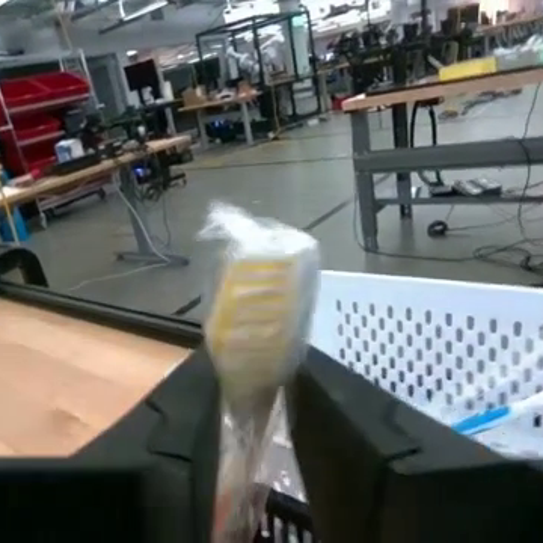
(1) To get the white basket seen at (433,337) more centred, should the arm rotate the camera a bit left?
Solution: no
(2) The white basket seen at (433,337) lands on which side, right or left, if the image is flipped top-to-bottom?
Solution: right
